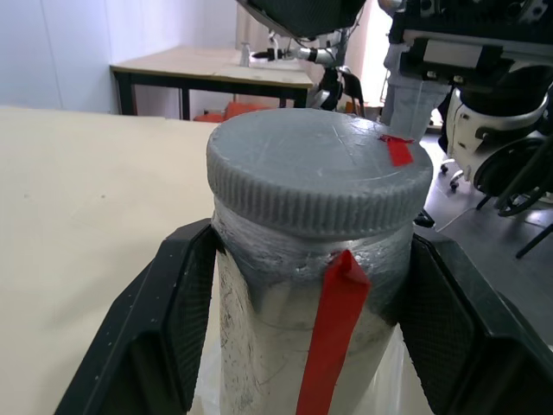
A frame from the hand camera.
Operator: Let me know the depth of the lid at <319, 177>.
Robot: 6.5 cm
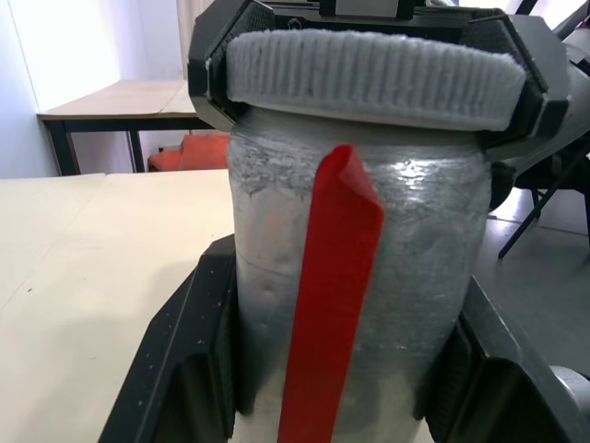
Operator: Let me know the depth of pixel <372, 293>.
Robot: 5.7 cm
